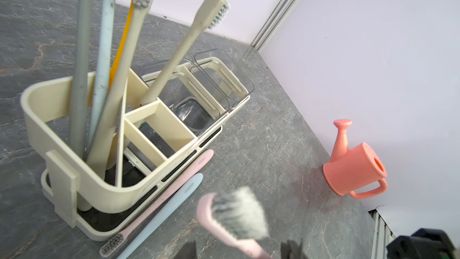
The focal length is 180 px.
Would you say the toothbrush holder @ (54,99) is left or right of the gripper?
Pretty sure it's left.

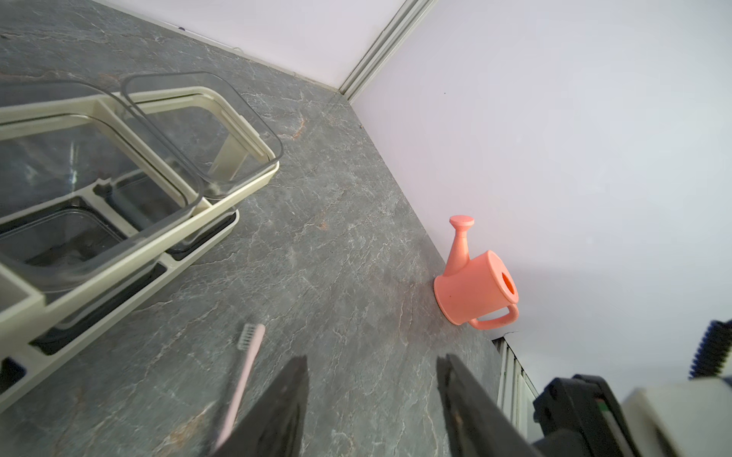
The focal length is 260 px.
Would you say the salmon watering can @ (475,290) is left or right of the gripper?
Pretty sure it's right.

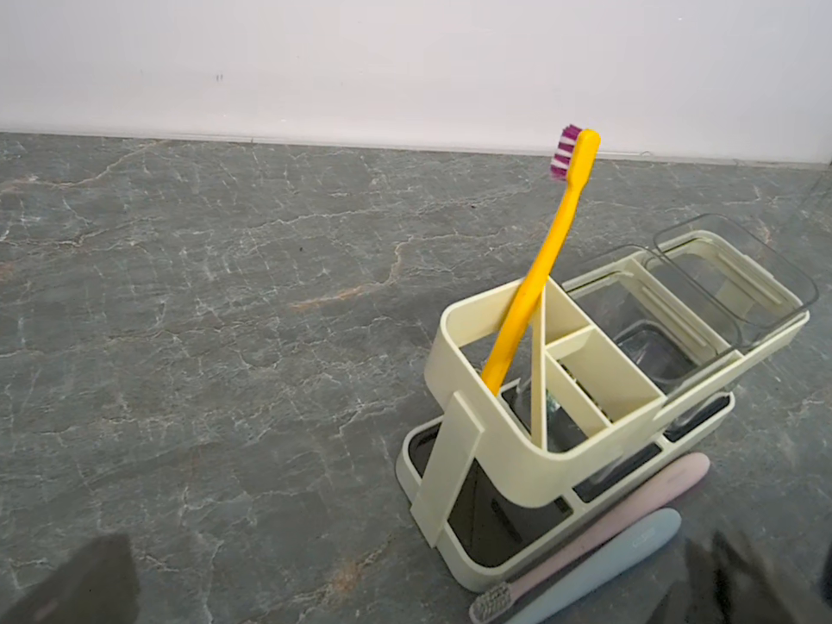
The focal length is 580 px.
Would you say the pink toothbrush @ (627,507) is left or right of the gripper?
Pretty sure it's right.

